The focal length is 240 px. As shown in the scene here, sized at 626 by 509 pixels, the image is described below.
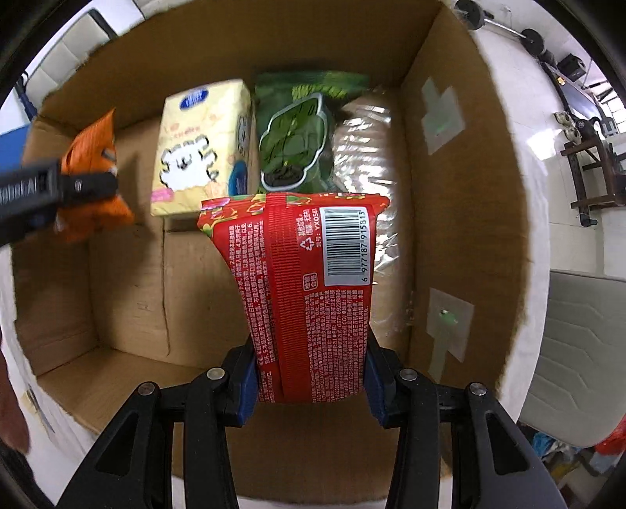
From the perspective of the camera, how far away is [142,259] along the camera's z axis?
17.5 cm

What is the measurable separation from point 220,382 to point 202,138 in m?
0.127

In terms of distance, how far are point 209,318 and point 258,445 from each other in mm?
106

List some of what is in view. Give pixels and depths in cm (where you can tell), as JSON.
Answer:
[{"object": "red packet", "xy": [309, 282], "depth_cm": 7.8}, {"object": "clear-wrapped pack", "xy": [372, 165]}, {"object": "green packet", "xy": [301, 137], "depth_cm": 12.8}, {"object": "yellow tissue pack", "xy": [204, 149], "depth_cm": 11.7}]

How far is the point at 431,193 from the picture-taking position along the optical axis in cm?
14.0

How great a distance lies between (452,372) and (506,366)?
0.050 meters

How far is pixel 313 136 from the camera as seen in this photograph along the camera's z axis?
12.6 centimetres

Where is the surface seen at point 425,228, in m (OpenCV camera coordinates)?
(0.079, -0.025, 0.153)

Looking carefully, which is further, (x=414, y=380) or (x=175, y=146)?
(x=175, y=146)

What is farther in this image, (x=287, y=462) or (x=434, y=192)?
(x=434, y=192)

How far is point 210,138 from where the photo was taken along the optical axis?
0.117 m

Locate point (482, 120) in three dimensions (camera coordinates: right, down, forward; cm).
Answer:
(8.2, -6.9, 7.8)

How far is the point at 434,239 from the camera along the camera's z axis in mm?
144

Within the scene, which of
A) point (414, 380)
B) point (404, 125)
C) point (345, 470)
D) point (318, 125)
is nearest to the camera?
point (414, 380)

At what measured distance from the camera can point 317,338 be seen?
84mm

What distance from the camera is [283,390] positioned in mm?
90

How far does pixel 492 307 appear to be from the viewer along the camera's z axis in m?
0.090

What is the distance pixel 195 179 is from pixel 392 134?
145mm
